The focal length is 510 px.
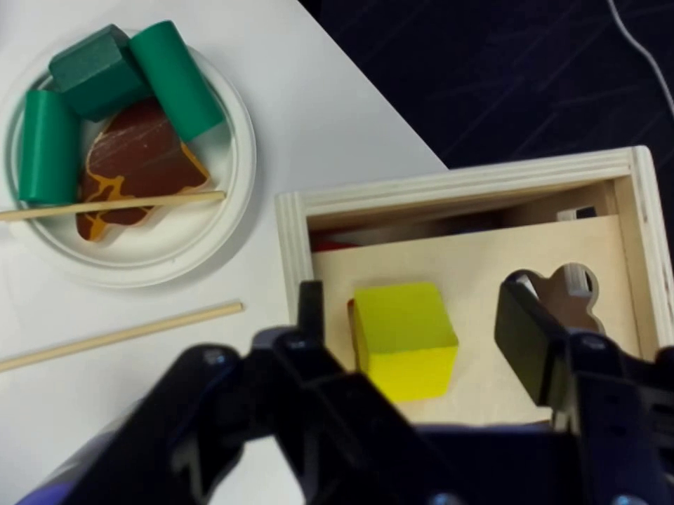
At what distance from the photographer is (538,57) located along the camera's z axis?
1.211 metres

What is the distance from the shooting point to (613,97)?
1.232 metres

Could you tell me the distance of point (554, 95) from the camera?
1212 millimetres

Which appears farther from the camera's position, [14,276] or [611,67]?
[611,67]

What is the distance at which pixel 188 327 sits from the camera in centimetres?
31.2

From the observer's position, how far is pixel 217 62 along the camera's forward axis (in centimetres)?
32.2

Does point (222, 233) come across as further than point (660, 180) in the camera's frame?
No

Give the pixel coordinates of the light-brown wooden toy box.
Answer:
[466,178]

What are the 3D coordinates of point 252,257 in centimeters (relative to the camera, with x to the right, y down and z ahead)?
(-5.3, 0.3, 31.8)

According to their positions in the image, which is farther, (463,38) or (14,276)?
(463,38)

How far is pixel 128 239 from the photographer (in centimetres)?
30.7

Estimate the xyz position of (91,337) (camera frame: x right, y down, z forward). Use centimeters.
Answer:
(-14.8, 5.1, 30.5)

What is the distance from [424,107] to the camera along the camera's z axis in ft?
3.829

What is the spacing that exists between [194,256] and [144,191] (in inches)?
1.92

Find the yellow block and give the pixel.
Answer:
[406, 337]

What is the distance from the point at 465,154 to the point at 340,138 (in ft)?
2.977

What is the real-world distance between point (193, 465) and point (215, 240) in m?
0.218

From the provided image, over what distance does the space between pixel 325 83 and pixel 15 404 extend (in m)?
0.272

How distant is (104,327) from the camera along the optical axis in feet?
1.005
